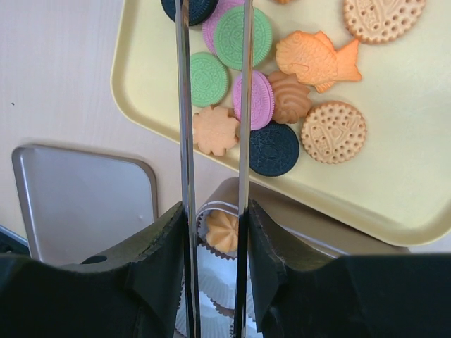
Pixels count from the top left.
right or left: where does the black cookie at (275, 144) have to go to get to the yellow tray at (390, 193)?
Right.

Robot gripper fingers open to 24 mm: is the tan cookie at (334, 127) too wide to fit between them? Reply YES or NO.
YES.

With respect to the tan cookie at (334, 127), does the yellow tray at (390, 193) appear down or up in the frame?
Down.

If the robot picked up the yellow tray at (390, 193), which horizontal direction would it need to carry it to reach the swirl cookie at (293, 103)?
Left.

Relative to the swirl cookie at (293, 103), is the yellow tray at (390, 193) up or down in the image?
Down.

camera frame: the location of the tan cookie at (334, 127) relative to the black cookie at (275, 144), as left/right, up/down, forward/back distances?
Right 43 mm, up 12 mm, back 15 mm.

